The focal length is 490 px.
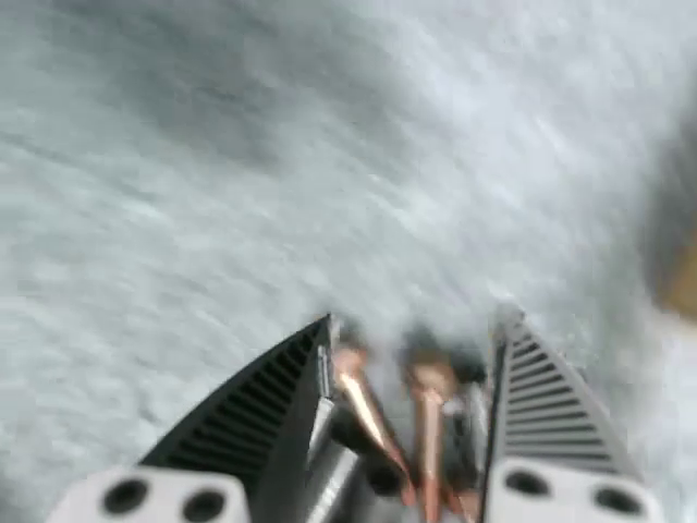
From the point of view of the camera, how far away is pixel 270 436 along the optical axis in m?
0.093

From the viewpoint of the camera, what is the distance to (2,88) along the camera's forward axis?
5.63 inches

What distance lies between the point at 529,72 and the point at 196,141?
0.115 meters

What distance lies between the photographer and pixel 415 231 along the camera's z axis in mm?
174

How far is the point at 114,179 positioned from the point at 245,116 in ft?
0.148

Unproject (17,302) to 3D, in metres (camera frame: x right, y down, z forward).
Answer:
(-0.104, 0.013, 0.155)

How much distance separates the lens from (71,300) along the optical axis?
158 millimetres

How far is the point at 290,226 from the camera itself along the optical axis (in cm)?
16.6

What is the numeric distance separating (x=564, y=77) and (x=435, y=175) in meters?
0.057

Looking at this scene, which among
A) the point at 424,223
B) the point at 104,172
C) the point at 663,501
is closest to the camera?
the point at 104,172

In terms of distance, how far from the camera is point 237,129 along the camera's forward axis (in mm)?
157

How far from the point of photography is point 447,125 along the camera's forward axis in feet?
0.552

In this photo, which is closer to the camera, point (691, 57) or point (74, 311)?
point (74, 311)

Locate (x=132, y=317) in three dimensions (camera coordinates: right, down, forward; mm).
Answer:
(-71, 19, 163)

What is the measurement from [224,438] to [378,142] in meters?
0.110

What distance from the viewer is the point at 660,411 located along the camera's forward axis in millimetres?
209

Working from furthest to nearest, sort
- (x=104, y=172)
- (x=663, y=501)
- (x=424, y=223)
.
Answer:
(x=663, y=501) > (x=424, y=223) > (x=104, y=172)

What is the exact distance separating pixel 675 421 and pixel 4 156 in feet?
0.891

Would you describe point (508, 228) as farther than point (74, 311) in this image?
Yes

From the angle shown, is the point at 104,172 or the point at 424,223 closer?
the point at 104,172

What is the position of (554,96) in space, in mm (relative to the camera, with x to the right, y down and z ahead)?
(73, -58, 174)

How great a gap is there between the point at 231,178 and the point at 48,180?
2.13 inches

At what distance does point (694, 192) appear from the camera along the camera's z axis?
192 mm
